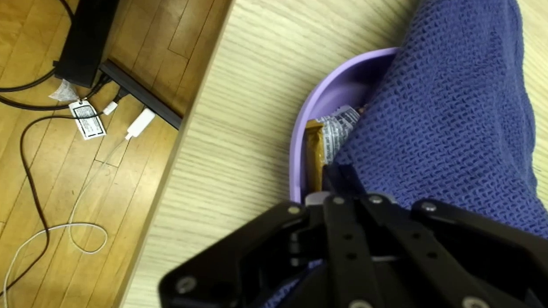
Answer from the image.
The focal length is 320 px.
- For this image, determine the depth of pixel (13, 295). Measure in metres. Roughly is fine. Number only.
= 0.79
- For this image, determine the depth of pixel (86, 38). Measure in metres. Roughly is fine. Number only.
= 0.71
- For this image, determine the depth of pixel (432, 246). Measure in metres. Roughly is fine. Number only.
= 0.09
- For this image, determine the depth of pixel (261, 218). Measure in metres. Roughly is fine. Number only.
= 0.12
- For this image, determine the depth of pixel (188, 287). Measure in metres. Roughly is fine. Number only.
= 0.08
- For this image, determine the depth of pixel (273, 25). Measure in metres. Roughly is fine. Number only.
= 0.19
